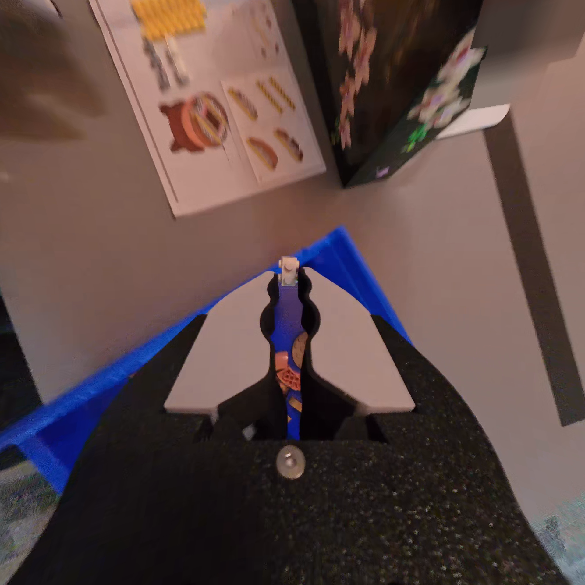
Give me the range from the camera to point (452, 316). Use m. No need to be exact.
Maybe 0.31 metres.
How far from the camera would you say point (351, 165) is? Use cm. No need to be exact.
Close to 25 centimetres.
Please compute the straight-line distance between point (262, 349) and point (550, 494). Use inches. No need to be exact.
That's roughly 20 inches.
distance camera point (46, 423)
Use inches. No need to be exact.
Point (46, 423) sits about 8 inches away.
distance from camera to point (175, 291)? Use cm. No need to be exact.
Point (175, 291) sits about 26 centimetres away.
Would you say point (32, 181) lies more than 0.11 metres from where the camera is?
Yes
